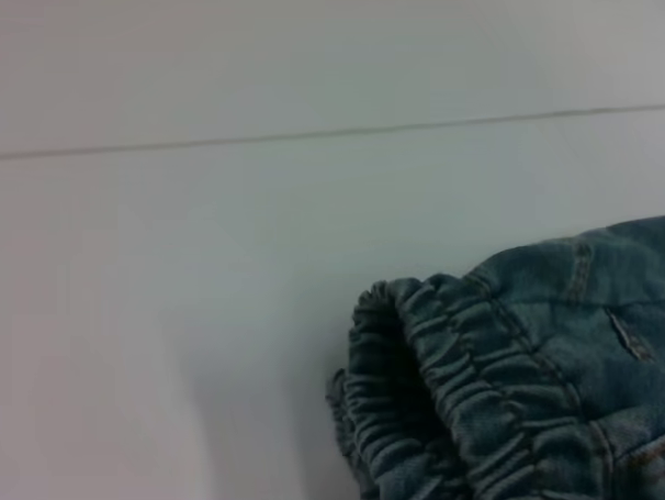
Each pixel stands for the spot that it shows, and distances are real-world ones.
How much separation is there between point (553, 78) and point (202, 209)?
26.0cm

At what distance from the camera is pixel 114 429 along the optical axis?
21.0 centimetres

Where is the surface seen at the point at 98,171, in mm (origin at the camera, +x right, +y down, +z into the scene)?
(-102, -34, 292)

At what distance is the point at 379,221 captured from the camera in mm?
303

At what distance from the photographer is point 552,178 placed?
0.351m

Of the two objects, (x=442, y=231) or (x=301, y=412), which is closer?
(x=301, y=412)

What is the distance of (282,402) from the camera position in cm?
22.8

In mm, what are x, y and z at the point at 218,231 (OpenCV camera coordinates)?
(-48, -8, 280)

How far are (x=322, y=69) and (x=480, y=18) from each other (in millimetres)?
153

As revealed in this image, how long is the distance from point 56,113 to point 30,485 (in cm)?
18.4

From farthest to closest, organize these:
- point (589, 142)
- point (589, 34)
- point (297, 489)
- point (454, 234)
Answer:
point (589, 34) → point (589, 142) → point (454, 234) → point (297, 489)

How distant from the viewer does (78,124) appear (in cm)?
31.2

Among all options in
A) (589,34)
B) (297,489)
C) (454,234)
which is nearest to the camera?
(297,489)

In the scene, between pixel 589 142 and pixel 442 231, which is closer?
pixel 442 231

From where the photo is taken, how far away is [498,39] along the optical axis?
17.99 inches

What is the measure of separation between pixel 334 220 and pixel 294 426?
0.105 meters

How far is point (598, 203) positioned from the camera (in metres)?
0.343

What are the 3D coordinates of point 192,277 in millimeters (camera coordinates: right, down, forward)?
(-54, 11, 259)

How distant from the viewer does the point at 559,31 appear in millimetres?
484

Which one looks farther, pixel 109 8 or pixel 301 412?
pixel 109 8

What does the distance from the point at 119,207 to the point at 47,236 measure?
3.1 cm

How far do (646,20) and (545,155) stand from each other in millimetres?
246

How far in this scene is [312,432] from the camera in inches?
8.75
